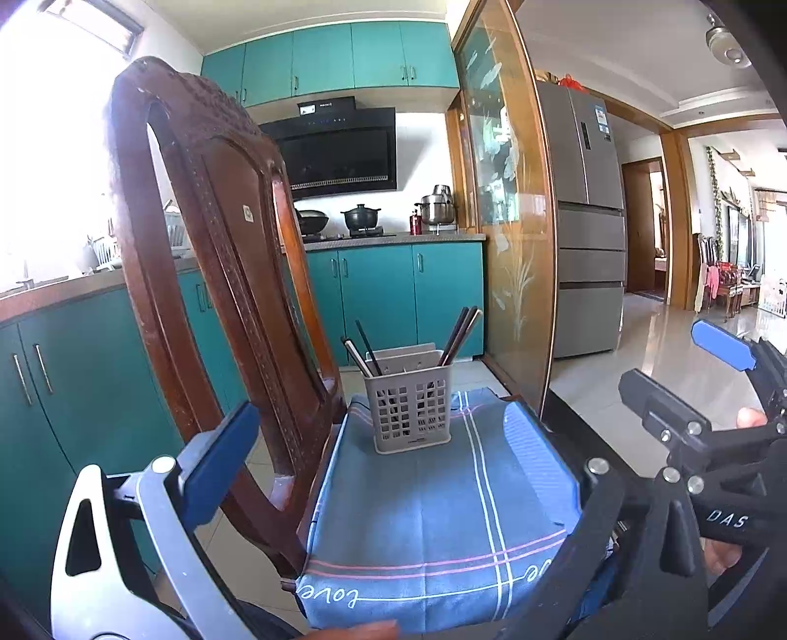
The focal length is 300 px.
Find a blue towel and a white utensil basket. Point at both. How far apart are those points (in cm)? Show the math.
Blue towel: pixel (443, 536), depth ~ 30.7 cm
White utensil basket: pixel (411, 396), depth ~ 47.5 cm
Gap across the image ~ 15.6 cm
Depth gap = 47.5 - 30.7 = 16.8 cm
Distance = sqrt(gap across the image**2 + depth gap**2) = sqrt(15.6**2 + 16.8**2) = 22.9 cm
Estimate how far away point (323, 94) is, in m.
1.560
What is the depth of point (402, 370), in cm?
52.7
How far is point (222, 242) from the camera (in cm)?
28.6
